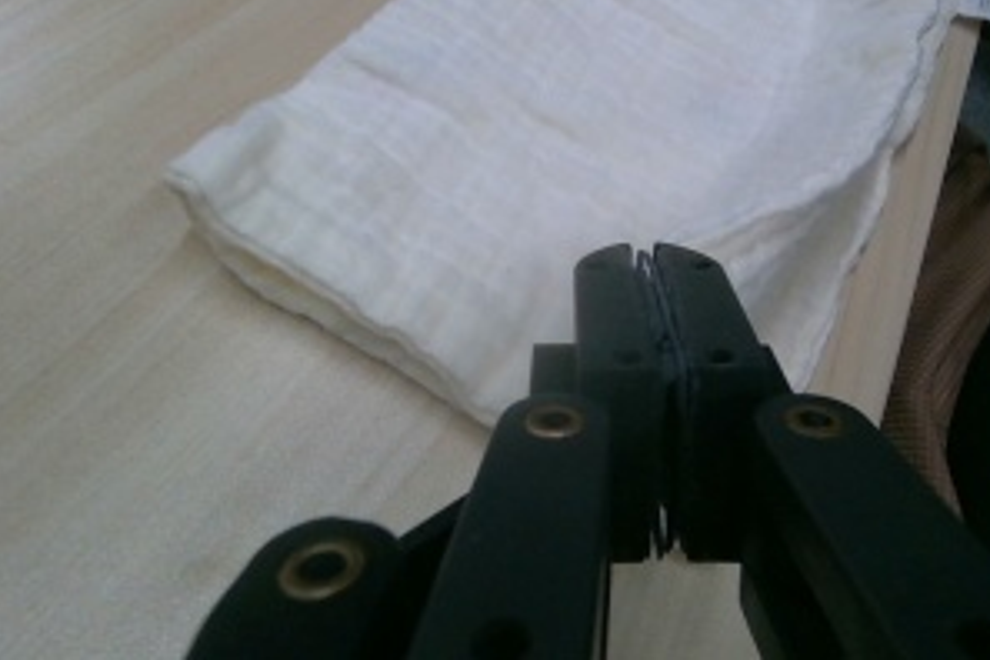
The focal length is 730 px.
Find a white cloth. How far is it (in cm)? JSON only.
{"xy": [638, 75], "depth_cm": 21.2}
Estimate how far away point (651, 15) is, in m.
0.226
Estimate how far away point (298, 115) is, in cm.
17.5
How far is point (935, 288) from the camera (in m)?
0.290
